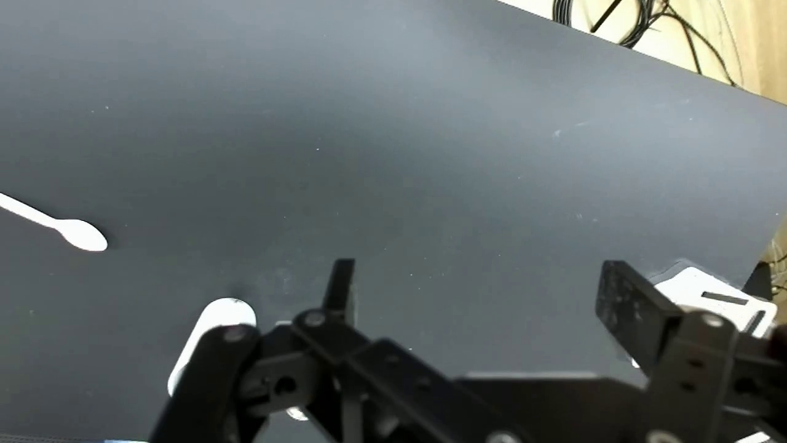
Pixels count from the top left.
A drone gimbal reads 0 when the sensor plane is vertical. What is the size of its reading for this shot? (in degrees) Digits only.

65

